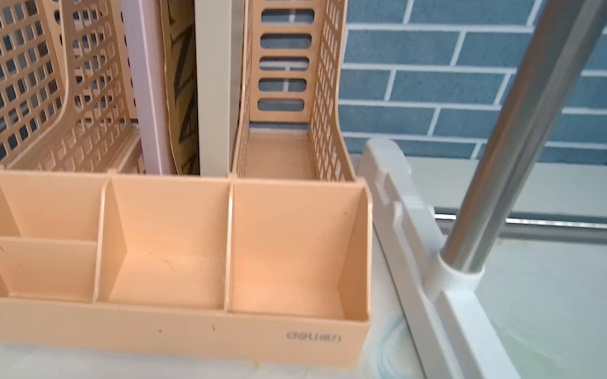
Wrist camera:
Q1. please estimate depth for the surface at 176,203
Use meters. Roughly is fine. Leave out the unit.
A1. 0.23

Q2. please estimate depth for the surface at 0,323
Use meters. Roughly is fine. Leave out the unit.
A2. 0.19

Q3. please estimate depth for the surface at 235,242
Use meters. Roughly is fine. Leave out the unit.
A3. 0.24

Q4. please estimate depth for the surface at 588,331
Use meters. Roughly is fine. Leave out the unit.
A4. 0.30

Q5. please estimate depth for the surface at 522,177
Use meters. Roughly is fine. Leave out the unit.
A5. 0.21

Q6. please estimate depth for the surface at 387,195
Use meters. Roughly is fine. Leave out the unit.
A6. 0.34

